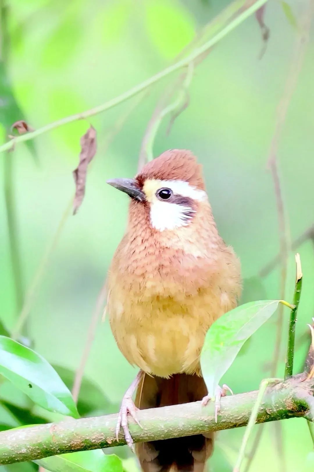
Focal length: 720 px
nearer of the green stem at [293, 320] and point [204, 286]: the green stem at [293, 320]
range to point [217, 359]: 334mm
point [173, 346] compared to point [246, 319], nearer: point [246, 319]
